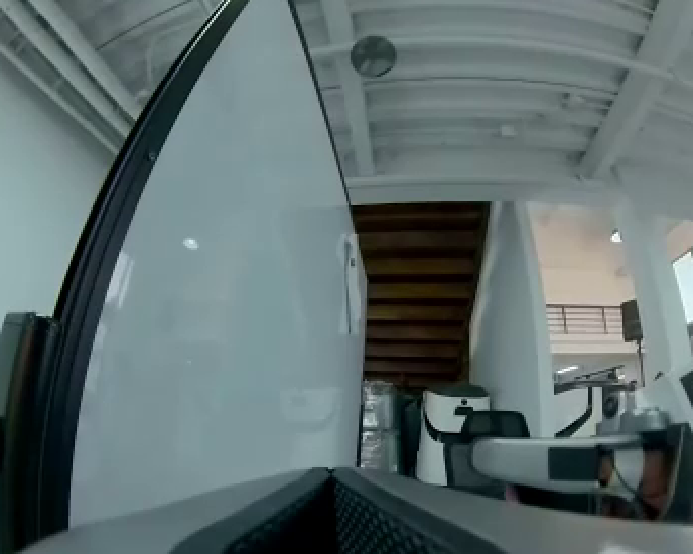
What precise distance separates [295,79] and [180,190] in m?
0.37

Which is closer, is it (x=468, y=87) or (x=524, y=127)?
(x=468, y=87)

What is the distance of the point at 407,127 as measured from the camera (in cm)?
203.9

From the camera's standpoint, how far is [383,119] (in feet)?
6.52

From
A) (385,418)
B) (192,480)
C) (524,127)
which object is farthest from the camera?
(385,418)

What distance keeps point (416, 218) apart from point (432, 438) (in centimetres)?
182.5

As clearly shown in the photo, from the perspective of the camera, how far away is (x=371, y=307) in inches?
123.29

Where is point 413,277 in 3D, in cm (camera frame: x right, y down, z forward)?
(65.4, -0.4, 293.0)

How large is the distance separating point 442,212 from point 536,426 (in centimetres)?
176.5

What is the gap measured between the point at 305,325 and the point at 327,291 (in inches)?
6.49

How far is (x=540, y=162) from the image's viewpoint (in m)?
2.08

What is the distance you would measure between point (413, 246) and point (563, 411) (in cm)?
174.2

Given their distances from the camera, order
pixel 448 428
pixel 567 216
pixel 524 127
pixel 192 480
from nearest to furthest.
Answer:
pixel 192 480 → pixel 524 127 → pixel 448 428 → pixel 567 216

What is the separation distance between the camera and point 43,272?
1311 millimetres

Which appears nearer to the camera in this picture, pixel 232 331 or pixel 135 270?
pixel 135 270

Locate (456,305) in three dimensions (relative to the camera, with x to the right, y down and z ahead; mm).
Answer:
(1140, 280, 3076)

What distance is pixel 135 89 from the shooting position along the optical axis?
1482 millimetres

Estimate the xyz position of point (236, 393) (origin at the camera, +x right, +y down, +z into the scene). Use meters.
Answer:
(-0.109, 0.116, 0.276)

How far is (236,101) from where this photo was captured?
0.28 m

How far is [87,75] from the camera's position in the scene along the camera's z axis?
1.26 metres

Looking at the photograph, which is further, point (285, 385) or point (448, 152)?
point (448, 152)

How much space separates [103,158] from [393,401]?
3.06 meters

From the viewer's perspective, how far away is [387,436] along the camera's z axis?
7.754ft
